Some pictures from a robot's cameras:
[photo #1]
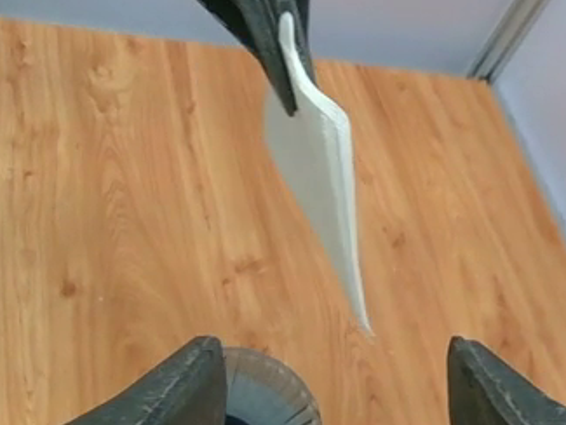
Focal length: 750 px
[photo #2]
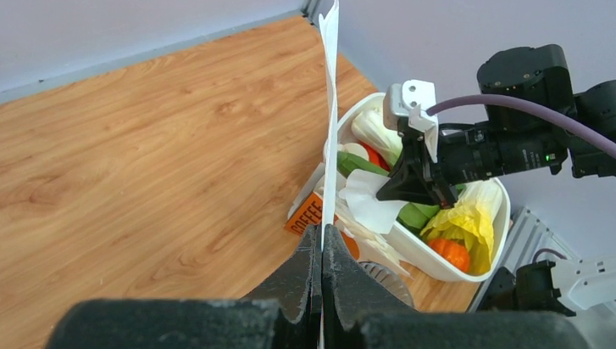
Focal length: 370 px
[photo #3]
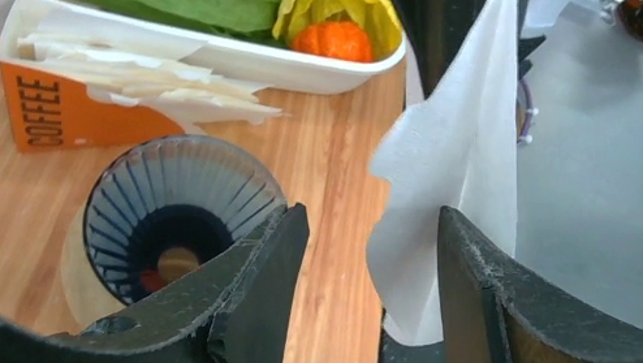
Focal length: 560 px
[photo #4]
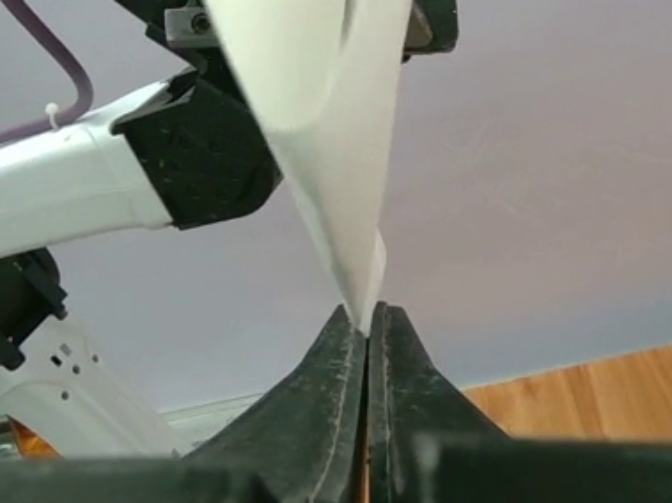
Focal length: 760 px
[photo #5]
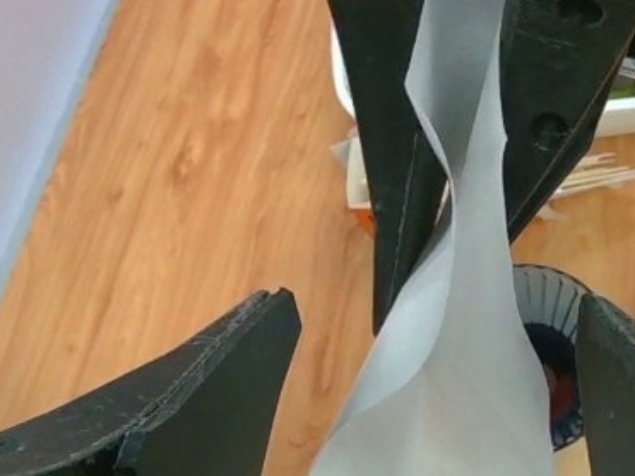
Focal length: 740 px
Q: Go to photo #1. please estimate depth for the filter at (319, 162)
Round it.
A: 26 cm.
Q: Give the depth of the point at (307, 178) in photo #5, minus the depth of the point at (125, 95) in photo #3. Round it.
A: 28 cm.
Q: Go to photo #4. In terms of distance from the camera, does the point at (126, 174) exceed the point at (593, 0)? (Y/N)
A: N.
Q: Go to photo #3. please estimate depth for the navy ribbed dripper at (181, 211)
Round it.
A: 33 cm.
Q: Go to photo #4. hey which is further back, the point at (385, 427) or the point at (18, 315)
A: The point at (18, 315).
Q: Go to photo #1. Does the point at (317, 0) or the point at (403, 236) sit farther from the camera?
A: The point at (317, 0).
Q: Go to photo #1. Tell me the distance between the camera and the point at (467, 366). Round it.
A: 13 cm.
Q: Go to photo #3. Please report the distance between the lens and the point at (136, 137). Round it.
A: 48 cm.
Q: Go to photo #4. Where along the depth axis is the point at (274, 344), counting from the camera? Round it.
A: 87 cm.
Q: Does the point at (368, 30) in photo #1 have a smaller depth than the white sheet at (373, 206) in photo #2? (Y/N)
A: N.
